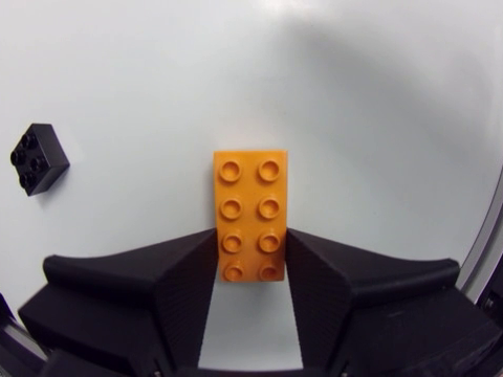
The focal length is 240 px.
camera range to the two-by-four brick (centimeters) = 10.2
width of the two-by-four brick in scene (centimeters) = 3.2
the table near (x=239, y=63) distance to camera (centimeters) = 11.3
